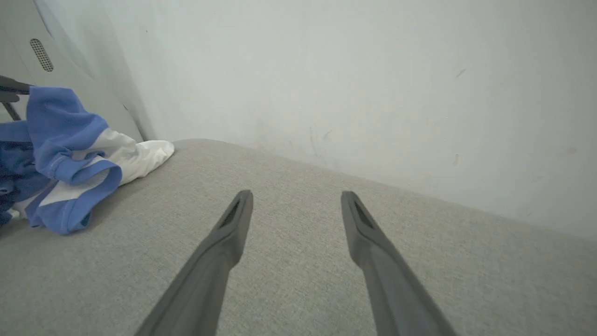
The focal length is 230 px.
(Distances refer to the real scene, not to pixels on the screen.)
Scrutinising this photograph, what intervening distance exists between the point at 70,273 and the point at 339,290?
22.9 centimetres

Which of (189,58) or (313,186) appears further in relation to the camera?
(189,58)

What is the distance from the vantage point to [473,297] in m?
0.157

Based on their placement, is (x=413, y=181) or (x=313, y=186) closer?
(x=313, y=186)

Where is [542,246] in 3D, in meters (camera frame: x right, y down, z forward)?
(0.231, 0.073, 0.203)

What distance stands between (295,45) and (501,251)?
41.3cm

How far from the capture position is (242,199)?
9.9 centimetres

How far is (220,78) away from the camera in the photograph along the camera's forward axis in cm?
57.0

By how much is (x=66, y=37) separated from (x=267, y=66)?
118.0 cm

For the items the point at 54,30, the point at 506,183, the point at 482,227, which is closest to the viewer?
the point at 482,227

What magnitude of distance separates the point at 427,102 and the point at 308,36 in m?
0.225

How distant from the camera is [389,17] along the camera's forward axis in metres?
0.318

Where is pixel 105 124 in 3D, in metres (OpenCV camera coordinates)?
(-0.252, -0.057, 0.297)

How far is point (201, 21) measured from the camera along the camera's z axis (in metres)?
0.514

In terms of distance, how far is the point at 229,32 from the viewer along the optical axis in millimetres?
487

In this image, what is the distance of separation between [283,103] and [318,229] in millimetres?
343

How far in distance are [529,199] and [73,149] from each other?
24.13 inches

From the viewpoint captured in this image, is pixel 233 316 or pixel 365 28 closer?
pixel 233 316

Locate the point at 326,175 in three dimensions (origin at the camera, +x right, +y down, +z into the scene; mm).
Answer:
(44, 10, 332)

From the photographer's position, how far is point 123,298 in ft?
0.551

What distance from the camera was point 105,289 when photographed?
175 mm

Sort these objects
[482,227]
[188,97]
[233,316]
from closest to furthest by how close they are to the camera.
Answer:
[233,316]
[482,227]
[188,97]

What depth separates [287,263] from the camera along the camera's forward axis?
18.8 cm
